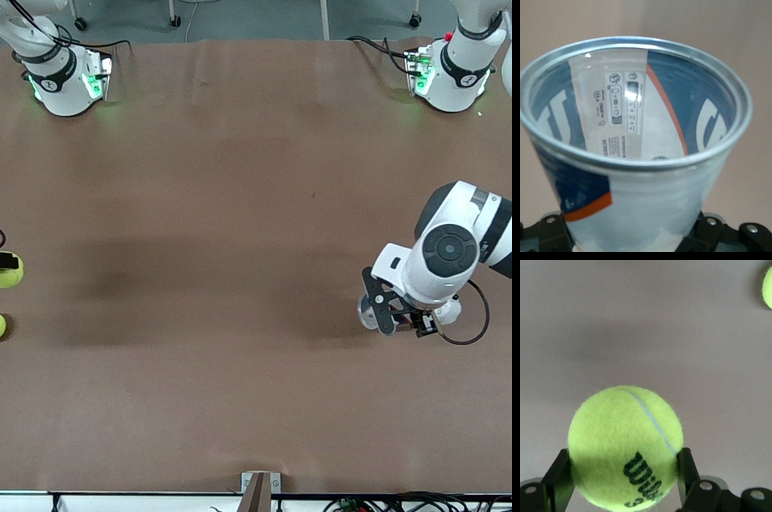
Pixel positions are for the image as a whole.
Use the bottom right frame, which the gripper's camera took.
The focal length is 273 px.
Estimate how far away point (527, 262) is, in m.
0.373
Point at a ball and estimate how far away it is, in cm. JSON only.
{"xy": [626, 446], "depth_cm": 12.1}
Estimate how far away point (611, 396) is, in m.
0.140
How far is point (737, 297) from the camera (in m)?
0.347
